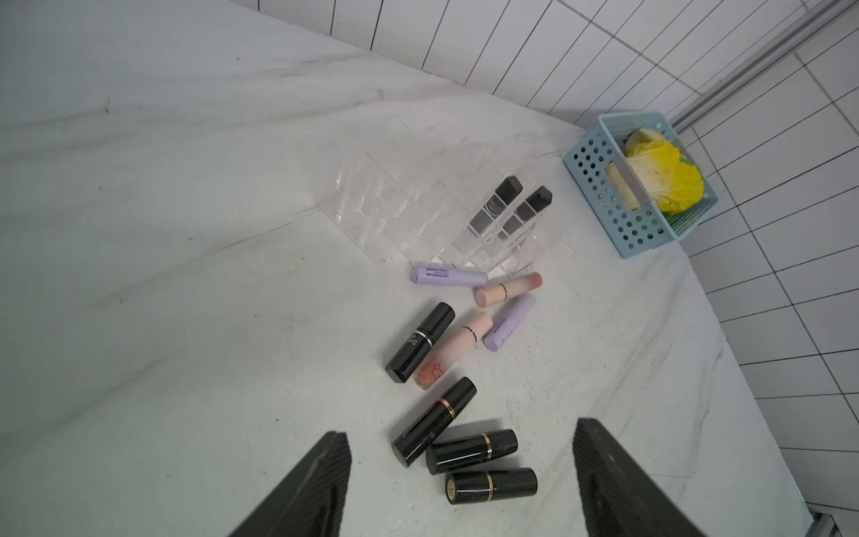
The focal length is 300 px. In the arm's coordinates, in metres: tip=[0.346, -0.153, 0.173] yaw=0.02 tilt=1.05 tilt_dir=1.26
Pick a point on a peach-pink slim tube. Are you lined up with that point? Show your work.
Peach-pink slim tube: at (451, 349)
Going straight down, the gripper lands at: (338, 442)
Error right in the picture ≈ 0.082 m
Error up in the picture ≈ 0.068 m
Picture right, in the arm's axes = (cos(yaw), sin(yaw)) = (cos(0.02), sin(0.02)) = (1.000, 0.020)
Picture up, in the arm's axes = (-sin(yaw), cos(yaw)) = (-0.020, 1.000)
Move = error right * picture right + error up * picture up = 0.082 * (1.000, 0.020) + 0.068 * (-0.020, 1.000) = (0.081, 0.070) m
New position = tip + move = (0.346, -0.153) + (0.081, 0.070) = (0.427, -0.083) m
Length of the move = sqrt(0.081^2 + 0.070^2) = 0.107 m
Lined up (within 0.02 m)? 0.107 >= 0.02, so no
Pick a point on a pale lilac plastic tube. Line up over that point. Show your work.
Pale lilac plastic tube: at (493, 340)
Going straight down, the gripper lands at: (338, 442)
Error right in the picture ≈ 0.131 m
Error up in the picture ≈ 0.083 m
Picture right, in the arm's axes = (cos(yaw), sin(yaw)) = (cos(0.02), sin(0.02)) = (1.000, 0.020)
Picture up, in the arm's axes = (-sin(yaw), cos(yaw)) = (-0.020, 1.000)
Move = error right * picture right + error up * picture up = 0.131 * (1.000, 0.020) + 0.083 * (-0.020, 1.000) = (0.129, 0.086) m
New position = tip + move = (0.346, -0.153) + (0.129, 0.086) = (0.475, -0.067) m
Length of the move = sqrt(0.129^2 + 0.086^2) = 0.155 m
Lined up before the move (within 0.02 m)? 0.155 >= 0.02, so no
